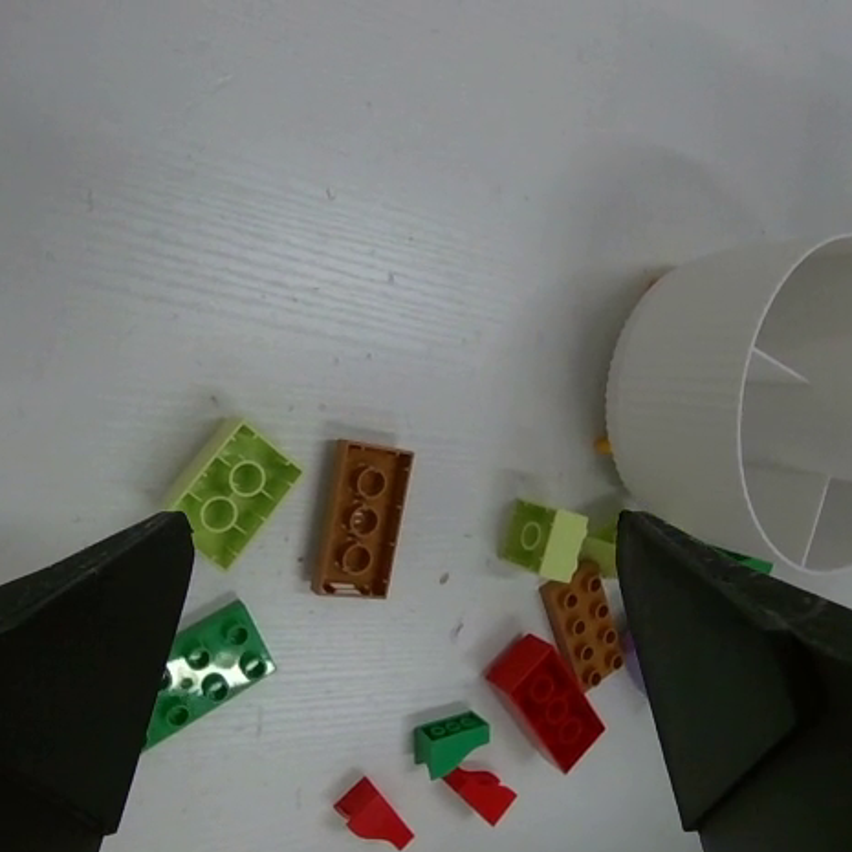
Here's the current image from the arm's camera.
**Is the right half of the image free of the orange-brown brick at x=578, y=603?**
No

**Which side of the image centre has room free of the orange-brown brick at x=578, y=603, left or right?**
Left

